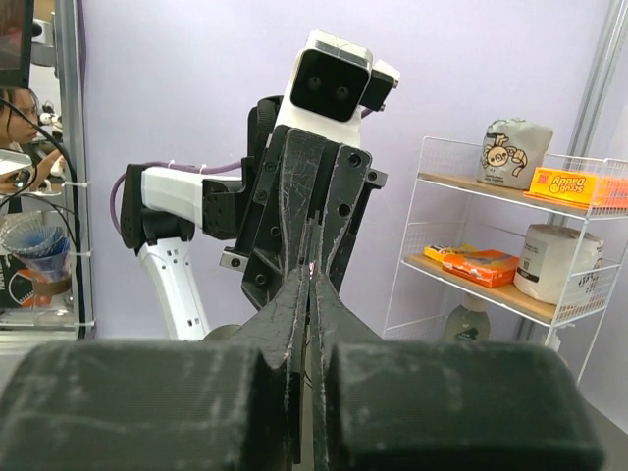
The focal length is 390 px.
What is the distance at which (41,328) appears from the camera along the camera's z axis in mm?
811

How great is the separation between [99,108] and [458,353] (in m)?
0.76

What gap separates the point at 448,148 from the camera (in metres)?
0.79

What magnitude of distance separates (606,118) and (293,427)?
99.6cm

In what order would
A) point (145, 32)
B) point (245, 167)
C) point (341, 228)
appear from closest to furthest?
point (341, 228) < point (245, 167) < point (145, 32)

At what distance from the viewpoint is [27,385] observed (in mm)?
32

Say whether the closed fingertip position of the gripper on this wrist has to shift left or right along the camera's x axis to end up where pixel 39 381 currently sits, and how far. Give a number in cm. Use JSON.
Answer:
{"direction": "left", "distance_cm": 2.1}

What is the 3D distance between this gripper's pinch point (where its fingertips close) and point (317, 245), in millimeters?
45

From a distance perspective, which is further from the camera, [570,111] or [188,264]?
[570,111]

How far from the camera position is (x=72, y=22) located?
58.6 cm

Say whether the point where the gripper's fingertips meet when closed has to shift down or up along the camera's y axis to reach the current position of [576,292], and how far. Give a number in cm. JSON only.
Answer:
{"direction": "down", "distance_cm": 6.8}

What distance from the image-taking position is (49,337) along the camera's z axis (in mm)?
783

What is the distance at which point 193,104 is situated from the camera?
2.231 feet

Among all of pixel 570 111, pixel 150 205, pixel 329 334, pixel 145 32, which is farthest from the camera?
pixel 570 111

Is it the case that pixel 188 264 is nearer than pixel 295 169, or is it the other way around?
pixel 295 169

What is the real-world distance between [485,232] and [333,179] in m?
0.73

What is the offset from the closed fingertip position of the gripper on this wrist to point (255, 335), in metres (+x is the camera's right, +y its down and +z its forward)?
(-0.010, 0.004, -0.065)

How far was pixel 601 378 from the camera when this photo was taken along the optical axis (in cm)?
77.2

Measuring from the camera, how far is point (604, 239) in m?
0.67

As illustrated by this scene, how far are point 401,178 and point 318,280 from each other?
0.69 m

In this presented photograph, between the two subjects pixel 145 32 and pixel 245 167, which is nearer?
pixel 245 167

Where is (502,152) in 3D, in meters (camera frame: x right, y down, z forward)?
(0.321, -0.141, 0.653)

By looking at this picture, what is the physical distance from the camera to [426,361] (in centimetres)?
3.3

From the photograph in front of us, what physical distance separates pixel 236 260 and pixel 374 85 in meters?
0.14

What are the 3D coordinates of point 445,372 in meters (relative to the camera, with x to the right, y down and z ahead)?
(0.011, 0.012, 0.033)

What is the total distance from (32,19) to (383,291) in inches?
30.44

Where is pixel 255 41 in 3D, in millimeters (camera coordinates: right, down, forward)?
(-105, -338, 667)
